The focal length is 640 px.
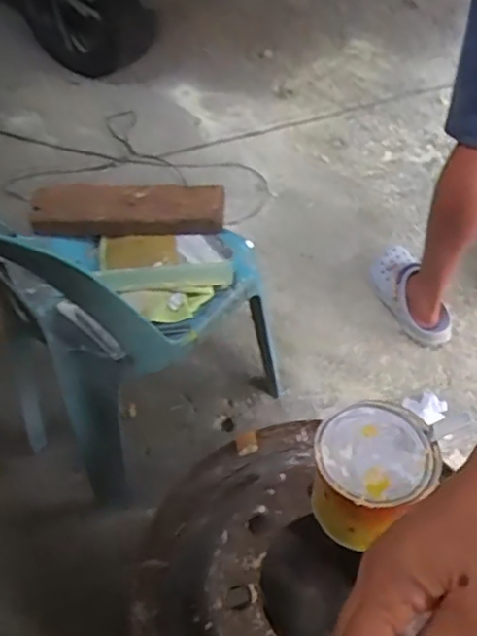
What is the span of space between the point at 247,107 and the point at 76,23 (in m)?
0.553

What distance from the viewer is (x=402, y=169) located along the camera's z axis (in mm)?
1848

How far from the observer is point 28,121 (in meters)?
1.965

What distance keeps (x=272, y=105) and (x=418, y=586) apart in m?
1.877

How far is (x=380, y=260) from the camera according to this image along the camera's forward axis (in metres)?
1.555

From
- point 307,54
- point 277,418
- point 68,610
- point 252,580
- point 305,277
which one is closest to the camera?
point 252,580

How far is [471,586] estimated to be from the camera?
28.9 cm

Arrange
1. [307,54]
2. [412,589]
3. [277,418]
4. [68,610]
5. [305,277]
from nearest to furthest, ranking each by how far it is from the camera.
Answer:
[412,589]
[68,610]
[277,418]
[305,277]
[307,54]

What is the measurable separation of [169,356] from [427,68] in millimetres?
1672

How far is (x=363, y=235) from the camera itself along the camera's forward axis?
1.665 meters

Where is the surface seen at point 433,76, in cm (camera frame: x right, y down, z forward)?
(64.5, -79.7, 213.2)

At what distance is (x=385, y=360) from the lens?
1424 millimetres

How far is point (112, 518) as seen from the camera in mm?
1196

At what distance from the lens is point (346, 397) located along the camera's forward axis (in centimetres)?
137.5

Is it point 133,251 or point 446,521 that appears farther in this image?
point 133,251

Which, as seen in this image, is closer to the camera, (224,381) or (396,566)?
(396,566)

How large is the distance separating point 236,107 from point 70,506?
131.6cm

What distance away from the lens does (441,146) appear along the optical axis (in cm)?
188.7

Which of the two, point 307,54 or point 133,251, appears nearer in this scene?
point 133,251

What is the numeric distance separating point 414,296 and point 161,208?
24.29 inches

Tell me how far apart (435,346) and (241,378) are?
0.446 metres

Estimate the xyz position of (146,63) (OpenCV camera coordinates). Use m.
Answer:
(-0.289, -0.796, 2.035)

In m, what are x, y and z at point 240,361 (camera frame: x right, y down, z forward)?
(0.005, 0.097, 1.410)
